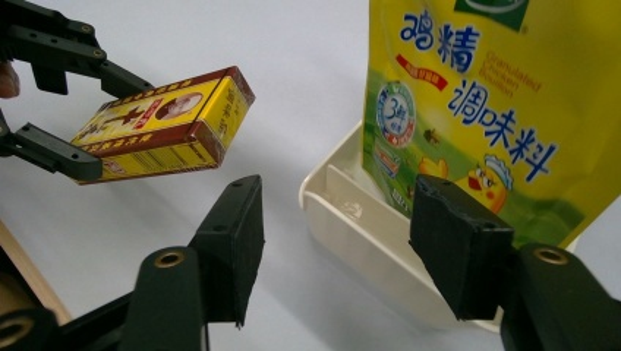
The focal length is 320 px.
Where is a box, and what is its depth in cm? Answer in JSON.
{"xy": [160, 132], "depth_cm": 16.4}
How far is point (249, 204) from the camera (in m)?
0.085
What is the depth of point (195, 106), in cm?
16.9
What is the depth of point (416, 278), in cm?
15.2
